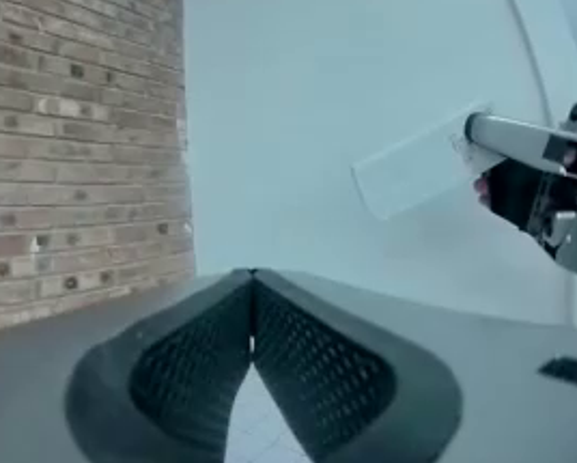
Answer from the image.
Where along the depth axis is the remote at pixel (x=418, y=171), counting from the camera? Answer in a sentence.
The remote at pixel (x=418, y=171) lies at roughly 10.5 inches from the camera.
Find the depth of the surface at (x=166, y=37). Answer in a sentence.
In this image, the depth of the surface at (x=166, y=37) is roughly 38.1 inches.
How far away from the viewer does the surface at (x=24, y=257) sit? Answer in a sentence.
The distance from the camera to the surface at (x=24, y=257) is 26.4 inches.
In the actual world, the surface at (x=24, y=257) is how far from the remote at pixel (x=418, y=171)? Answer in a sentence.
The vector from the surface at (x=24, y=257) to the remote at pixel (x=418, y=171) has a length of 33.4 inches.
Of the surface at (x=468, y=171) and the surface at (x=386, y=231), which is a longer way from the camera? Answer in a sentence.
In this photo, of the surface at (x=468, y=171) and the surface at (x=386, y=231), the more distant one is the surface at (x=386, y=231).
